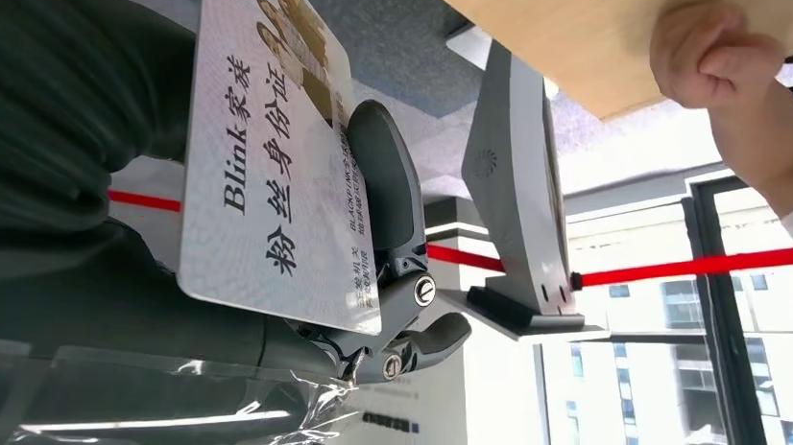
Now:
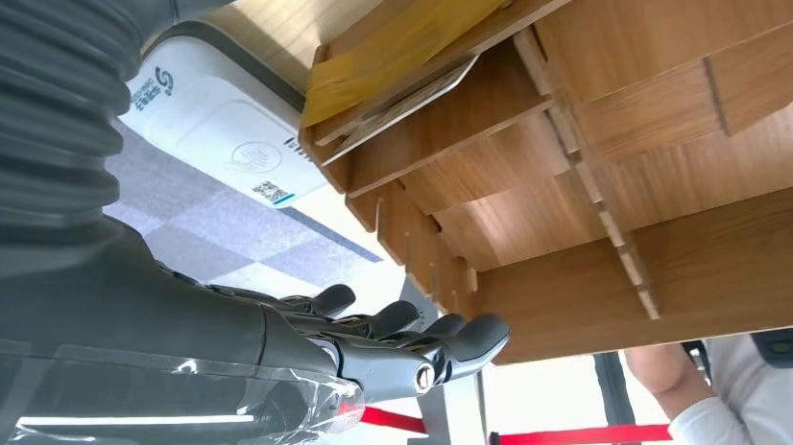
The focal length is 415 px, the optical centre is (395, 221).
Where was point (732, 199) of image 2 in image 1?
out of view
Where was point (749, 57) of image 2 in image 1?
out of view
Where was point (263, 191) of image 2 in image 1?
out of view
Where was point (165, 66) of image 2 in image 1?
out of view
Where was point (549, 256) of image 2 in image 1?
out of view
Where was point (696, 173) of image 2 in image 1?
out of view
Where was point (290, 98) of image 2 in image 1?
out of view
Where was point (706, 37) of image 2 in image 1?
out of view
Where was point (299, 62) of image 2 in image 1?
out of view
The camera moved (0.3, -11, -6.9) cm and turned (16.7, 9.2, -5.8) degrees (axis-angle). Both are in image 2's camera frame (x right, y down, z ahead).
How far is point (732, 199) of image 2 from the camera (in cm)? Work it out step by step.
Same point in image 1: out of view, so can't triangulate
Depth ≈ 19.1 cm
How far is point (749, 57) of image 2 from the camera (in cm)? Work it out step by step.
Same point in image 1: out of view, so can't triangulate
Depth ≈ 14.3 cm
